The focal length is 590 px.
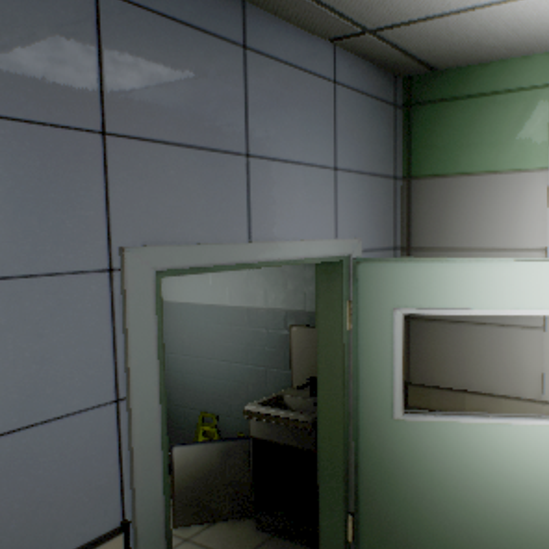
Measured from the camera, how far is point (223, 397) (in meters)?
5.29

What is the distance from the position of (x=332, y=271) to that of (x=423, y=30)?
142 cm

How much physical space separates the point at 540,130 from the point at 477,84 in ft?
1.70

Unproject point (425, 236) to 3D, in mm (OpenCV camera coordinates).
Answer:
(1066, -258, 4123)

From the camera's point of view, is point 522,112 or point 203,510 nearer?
point 522,112

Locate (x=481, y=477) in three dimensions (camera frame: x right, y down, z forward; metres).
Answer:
(1.24, 1.22, 3.45)

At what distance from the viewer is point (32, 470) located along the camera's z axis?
1.96m

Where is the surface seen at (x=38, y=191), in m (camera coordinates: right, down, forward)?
(-0.76, -0.26, 1.96)

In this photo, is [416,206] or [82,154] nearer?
[82,154]

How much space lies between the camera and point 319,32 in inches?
126

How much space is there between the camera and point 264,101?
2.91 meters

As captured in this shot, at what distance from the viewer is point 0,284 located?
1.87 meters

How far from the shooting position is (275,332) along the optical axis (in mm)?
4894

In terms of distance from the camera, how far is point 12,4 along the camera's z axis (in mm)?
1886

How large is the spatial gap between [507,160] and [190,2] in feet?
7.44

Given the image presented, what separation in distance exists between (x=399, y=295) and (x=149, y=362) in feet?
5.56

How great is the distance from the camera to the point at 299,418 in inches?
159

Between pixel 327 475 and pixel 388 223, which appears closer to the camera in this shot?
pixel 327 475

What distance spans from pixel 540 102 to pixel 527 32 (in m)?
0.56

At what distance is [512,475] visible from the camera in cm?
341

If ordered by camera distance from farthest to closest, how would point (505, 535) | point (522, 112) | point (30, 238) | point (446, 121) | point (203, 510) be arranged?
point (203, 510) → point (446, 121) → point (522, 112) → point (505, 535) → point (30, 238)

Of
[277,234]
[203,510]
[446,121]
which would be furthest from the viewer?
[203,510]

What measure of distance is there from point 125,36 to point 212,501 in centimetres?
332
